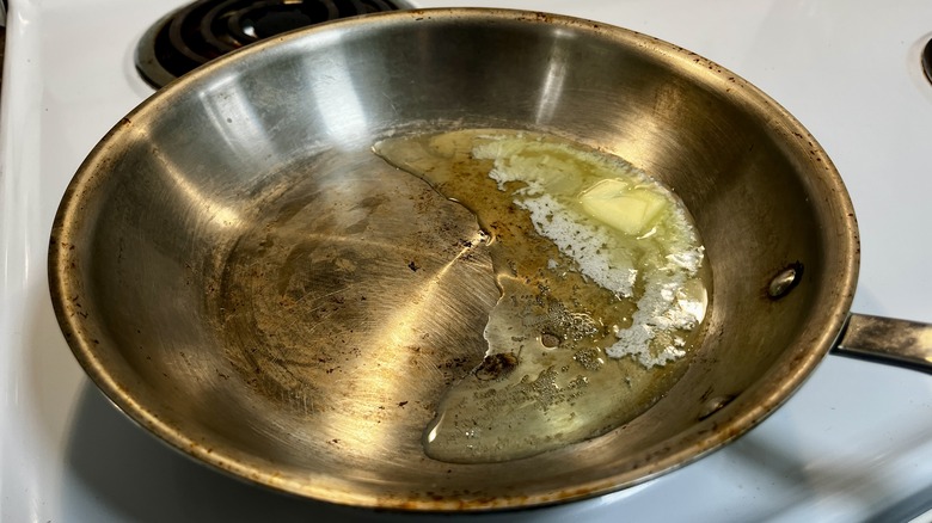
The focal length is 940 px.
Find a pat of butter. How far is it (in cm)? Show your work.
Position in the image: (623, 205)
Endpoints: (580, 197), (660, 211)
Size in pixels = sqrt((660 - 580)^2 + (211 - 197)^2) = 81 px
Physical size: about 2.9 cm
Distance from the camera = focal length * physical size / size in pixels = 940 * 2.9 / 81 = 33.7 cm
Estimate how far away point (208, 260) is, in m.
0.322
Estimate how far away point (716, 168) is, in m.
0.331
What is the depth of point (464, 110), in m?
0.377
